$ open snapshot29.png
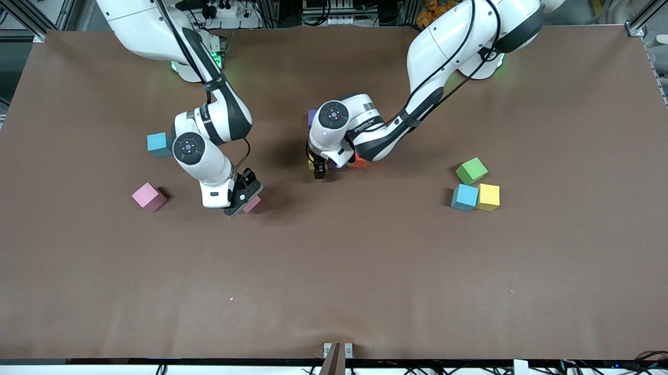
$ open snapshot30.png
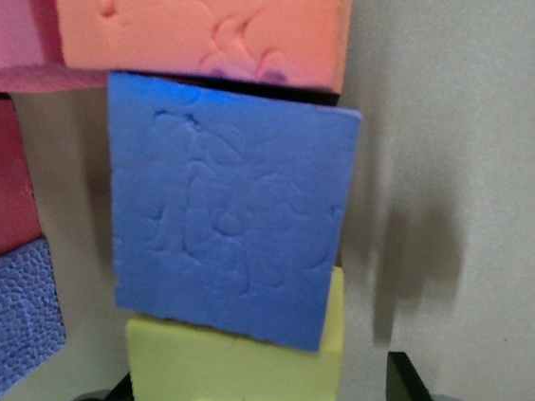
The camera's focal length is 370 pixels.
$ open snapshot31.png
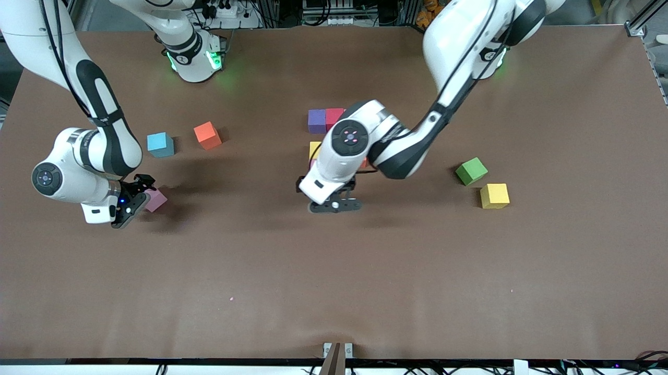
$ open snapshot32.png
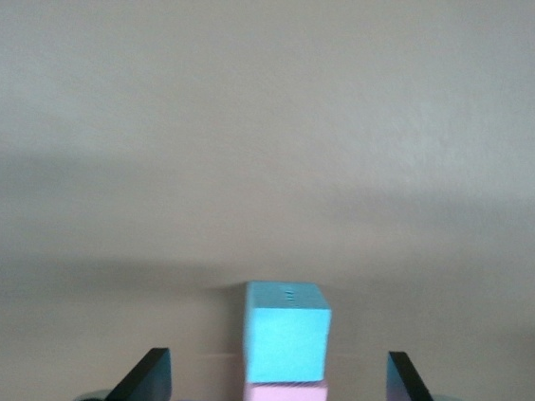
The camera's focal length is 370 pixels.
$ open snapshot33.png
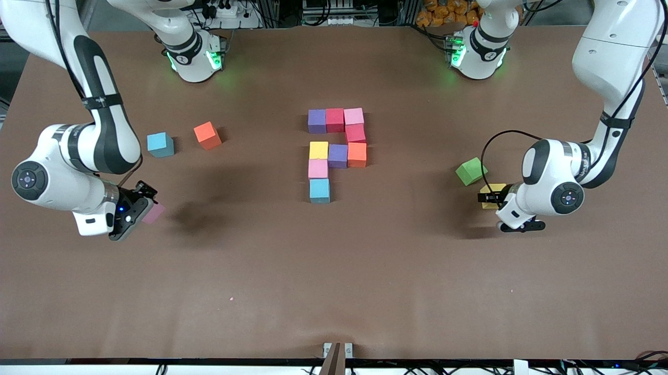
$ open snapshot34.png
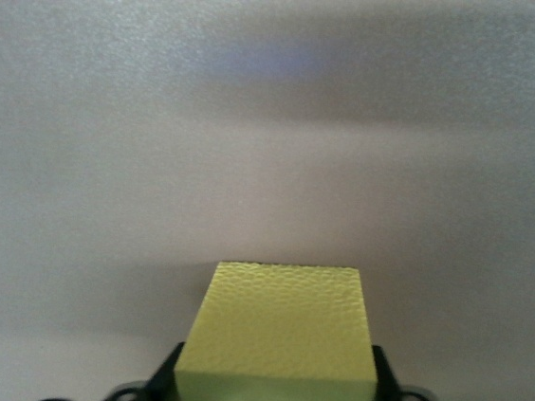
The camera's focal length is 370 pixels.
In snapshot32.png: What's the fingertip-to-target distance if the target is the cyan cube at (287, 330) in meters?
About 0.097 m straight-line.
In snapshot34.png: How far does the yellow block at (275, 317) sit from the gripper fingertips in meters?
Something like 0.047 m.
